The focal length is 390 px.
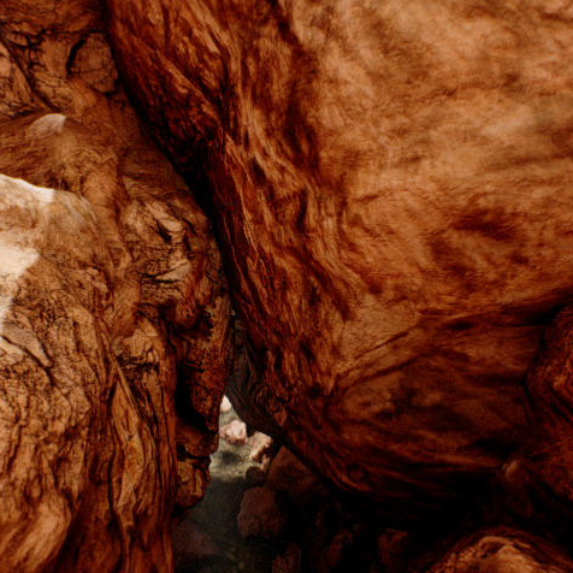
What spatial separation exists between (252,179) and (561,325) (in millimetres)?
8585

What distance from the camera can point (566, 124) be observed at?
26.8 feet

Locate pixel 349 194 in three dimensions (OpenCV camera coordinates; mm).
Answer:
(1397, -2081, 9011)

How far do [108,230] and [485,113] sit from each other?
9.40 meters

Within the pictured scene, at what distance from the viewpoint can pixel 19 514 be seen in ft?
15.0

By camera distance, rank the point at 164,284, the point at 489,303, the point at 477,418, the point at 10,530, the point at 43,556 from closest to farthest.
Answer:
the point at 10,530
the point at 43,556
the point at 489,303
the point at 477,418
the point at 164,284

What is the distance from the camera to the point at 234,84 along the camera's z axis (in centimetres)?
1128

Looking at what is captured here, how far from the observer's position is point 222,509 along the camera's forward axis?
28.0 meters

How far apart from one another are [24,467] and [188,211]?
11.3 m

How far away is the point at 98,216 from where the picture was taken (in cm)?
1046

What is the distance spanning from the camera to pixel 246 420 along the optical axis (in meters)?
22.2

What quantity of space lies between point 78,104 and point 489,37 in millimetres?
13656

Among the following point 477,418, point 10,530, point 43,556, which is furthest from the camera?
point 477,418

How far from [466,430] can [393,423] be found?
181 cm

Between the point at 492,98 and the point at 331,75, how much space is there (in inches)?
124

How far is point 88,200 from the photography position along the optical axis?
10606mm

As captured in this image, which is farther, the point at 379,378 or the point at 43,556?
the point at 379,378

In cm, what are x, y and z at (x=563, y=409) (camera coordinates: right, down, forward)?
(608, 275, 899)

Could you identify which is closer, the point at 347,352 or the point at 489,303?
the point at 489,303

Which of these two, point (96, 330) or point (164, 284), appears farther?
point (164, 284)

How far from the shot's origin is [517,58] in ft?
25.2

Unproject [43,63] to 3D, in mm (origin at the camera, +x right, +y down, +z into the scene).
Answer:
(-8824, -8081, 13535)

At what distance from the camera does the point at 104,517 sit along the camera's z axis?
20.8 ft
